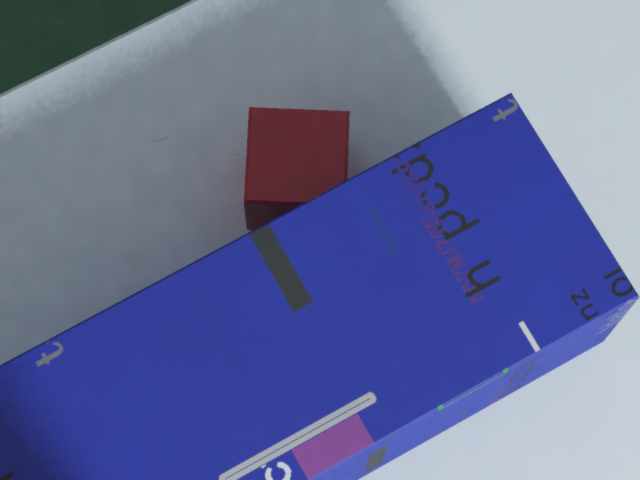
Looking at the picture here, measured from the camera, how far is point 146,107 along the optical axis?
60.9 centimetres

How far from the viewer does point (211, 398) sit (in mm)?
513

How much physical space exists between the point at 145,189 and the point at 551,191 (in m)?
0.152

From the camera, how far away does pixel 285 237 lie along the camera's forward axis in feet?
1.729

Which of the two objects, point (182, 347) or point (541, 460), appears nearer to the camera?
point (182, 347)

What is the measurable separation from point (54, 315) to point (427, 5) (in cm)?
17.6

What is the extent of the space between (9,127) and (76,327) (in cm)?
11.7

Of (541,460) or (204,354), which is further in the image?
(541,460)

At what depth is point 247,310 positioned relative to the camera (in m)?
0.521

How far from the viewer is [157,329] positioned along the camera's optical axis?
0.519m

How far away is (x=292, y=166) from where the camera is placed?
1.863ft

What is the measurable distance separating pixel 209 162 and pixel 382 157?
2.44 inches

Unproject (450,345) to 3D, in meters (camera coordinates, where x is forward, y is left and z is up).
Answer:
(0.518, -0.040, -0.032)

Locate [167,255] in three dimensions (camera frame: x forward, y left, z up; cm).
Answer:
(59.5, 5.4, -0.5)

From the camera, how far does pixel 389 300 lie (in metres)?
0.522

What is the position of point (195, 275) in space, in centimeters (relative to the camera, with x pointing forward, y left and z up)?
(52.3, 3.9, -1.1)

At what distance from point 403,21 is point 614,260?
0.463 ft

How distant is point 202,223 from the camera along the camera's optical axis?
0.598m

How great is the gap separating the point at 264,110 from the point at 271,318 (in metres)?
0.086

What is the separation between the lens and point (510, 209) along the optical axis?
0.530m
